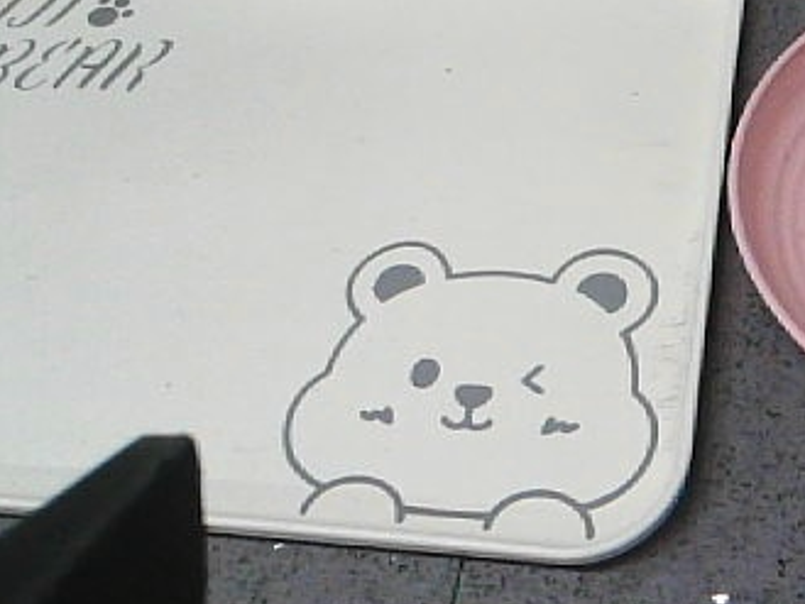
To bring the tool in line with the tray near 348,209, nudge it left.
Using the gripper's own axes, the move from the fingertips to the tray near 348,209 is 0.079 m left, 0.078 m down and 0.303 m forward.
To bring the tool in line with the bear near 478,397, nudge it left.
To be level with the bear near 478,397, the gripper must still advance 0.227 m.
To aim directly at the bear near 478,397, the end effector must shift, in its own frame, down.
